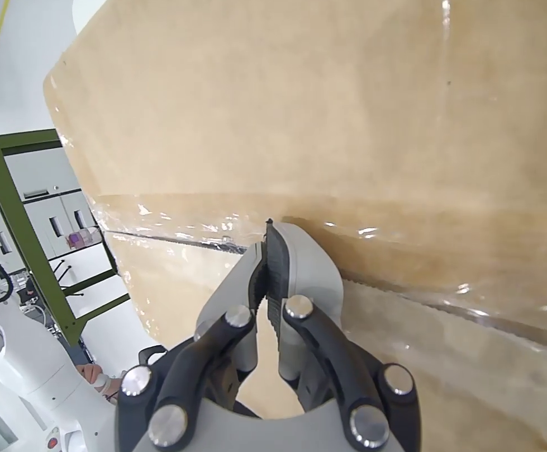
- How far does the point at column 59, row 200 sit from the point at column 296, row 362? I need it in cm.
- It's about 178.7 centimeters.
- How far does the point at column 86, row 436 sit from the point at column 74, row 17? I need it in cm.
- It's about 71.4 centimeters.
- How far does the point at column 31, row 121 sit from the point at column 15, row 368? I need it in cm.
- It's about 335.7 centimeters.
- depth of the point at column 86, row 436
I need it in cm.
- I'd estimate 42.2 centimeters.
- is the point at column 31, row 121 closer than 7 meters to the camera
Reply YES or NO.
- YES
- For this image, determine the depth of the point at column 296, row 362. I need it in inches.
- Around 3.4 inches.
